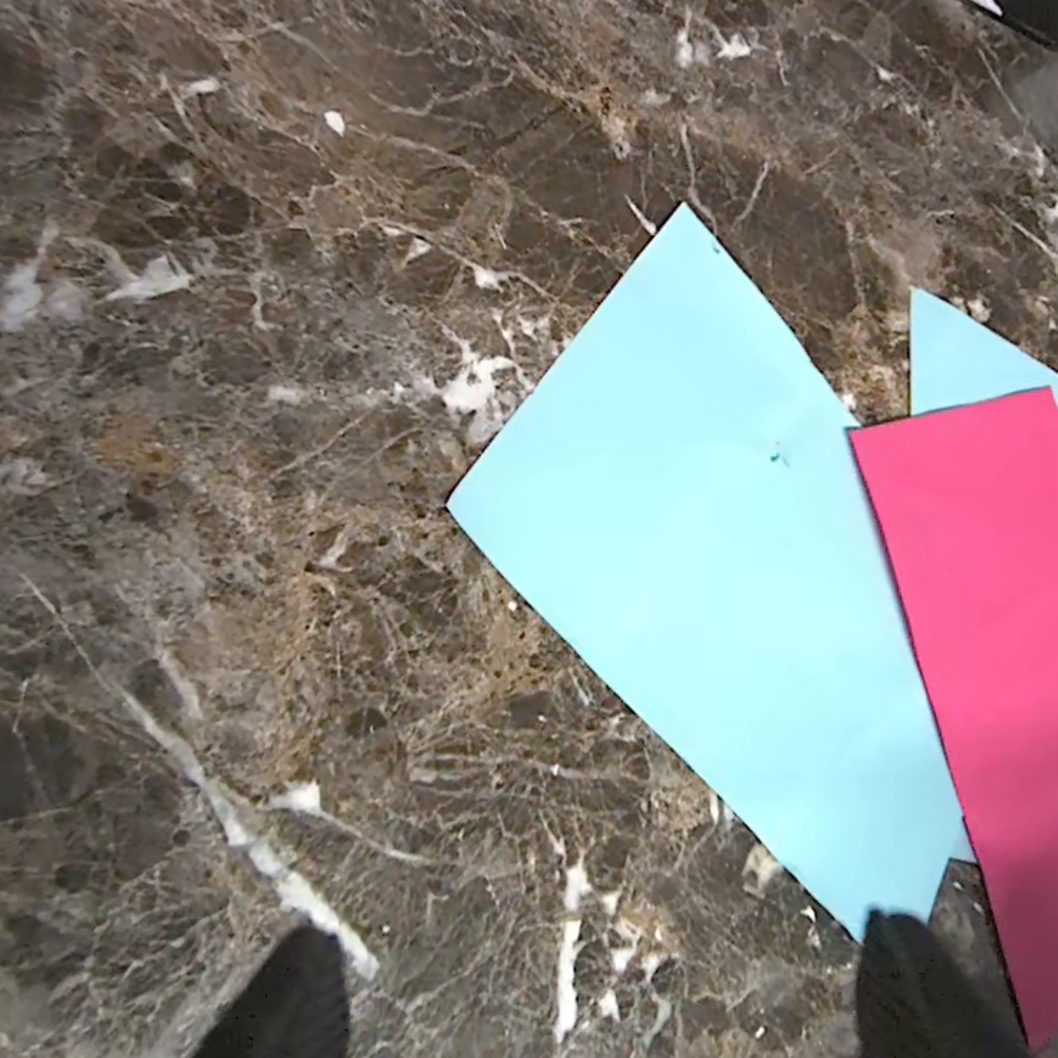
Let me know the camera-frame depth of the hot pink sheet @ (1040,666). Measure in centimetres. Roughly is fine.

~39 centimetres.

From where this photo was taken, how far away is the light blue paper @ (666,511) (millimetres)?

~310 millimetres.

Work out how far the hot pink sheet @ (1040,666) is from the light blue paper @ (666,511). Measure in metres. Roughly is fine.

~0.19 metres.

